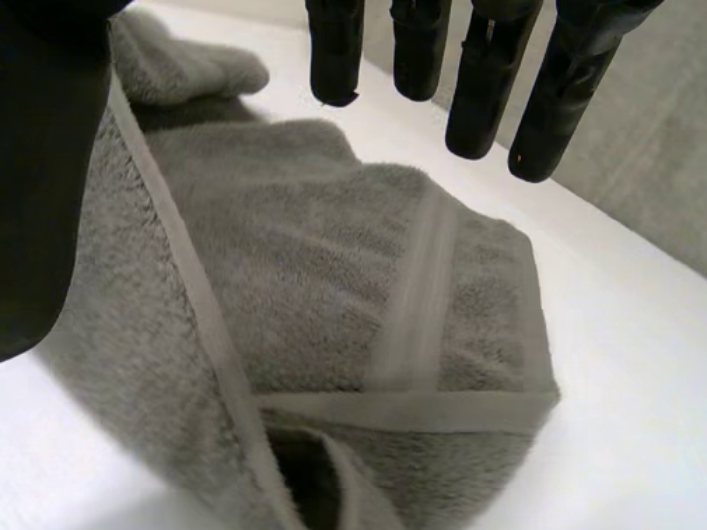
Prompt: Is the gap between the camera and the spot at (639, 167) smaller than 30 centimetres?
Response: no

Prompt: Which one's further back, the spot at (81, 421) or the spot at (262, 42)?
Response: the spot at (262, 42)

Prompt: Which has the larger distance to the camera, the spot at (382, 88) or the spot at (181, 481)?
Response: the spot at (382, 88)

Prompt: Work out whether the spot at (388, 13) or the spot at (661, 182) is the more distant one.
Response: the spot at (388, 13)

